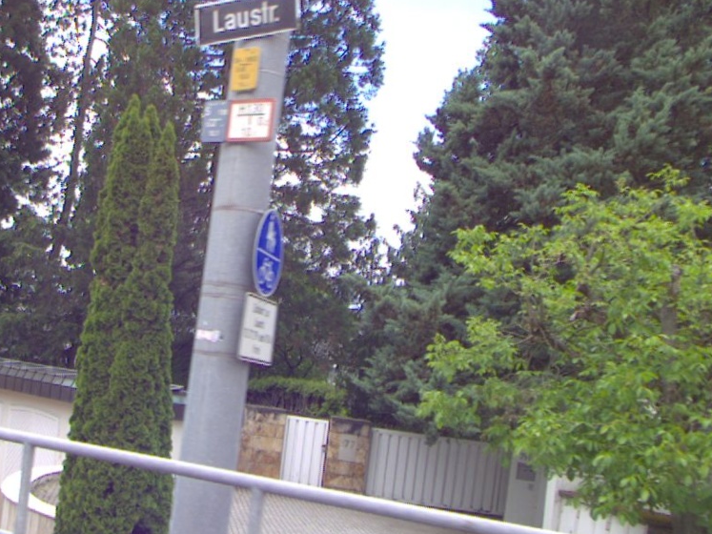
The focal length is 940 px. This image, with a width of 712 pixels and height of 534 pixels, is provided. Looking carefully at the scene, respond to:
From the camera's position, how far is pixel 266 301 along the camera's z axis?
4601 millimetres

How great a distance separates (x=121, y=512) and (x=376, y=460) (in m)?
10.3

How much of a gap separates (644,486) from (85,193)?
65.3 feet

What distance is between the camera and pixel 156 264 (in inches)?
445

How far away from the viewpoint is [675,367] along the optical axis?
36.7ft

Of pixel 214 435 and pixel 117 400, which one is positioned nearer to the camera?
pixel 214 435

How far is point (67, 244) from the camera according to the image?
97.0 feet

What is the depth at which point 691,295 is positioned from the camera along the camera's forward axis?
12.2 metres

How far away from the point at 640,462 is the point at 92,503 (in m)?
6.15

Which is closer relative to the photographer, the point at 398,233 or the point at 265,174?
the point at 265,174

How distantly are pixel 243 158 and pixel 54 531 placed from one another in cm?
911

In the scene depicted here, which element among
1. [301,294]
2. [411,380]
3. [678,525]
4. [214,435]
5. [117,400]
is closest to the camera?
[214,435]

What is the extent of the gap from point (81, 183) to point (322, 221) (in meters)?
7.32

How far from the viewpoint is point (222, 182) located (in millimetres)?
4706

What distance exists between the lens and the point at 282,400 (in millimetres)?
24725

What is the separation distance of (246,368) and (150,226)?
23.1 ft

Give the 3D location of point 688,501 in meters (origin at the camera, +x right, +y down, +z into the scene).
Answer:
(3.58, 2.51, 11.08)

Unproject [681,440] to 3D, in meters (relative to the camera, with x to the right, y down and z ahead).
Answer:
(3.41, 1.82, 10.85)

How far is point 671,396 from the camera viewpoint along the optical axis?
11.9 meters

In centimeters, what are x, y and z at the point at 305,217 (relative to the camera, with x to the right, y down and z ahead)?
(-163, -143, 2945)

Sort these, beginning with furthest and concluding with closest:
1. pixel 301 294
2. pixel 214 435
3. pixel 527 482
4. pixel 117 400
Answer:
pixel 301 294, pixel 527 482, pixel 117 400, pixel 214 435

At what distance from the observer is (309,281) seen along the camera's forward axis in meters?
26.7

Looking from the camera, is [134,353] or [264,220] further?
[134,353]
